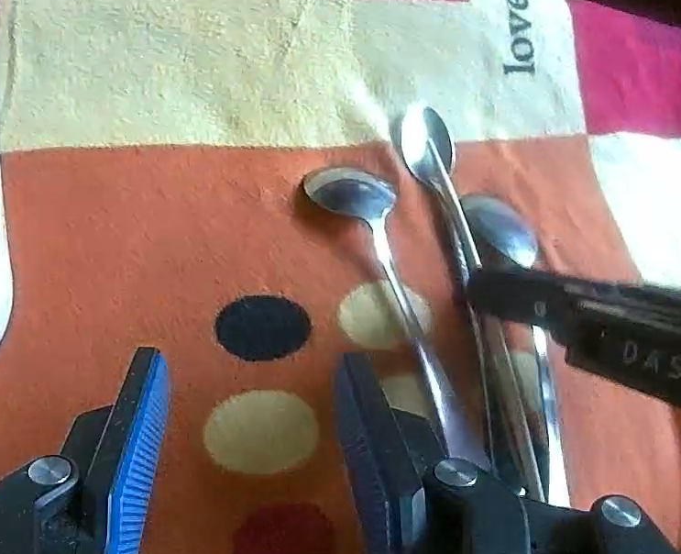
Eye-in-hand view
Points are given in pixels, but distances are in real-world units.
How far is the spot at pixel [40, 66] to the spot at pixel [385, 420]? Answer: 222 millimeters.
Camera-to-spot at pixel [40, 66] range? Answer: 218 millimeters.
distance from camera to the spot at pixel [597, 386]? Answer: 245 millimeters.
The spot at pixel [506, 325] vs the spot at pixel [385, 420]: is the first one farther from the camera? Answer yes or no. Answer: Yes.
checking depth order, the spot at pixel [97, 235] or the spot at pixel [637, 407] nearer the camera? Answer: The spot at pixel [97, 235].
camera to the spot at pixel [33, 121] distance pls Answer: 218 millimeters.
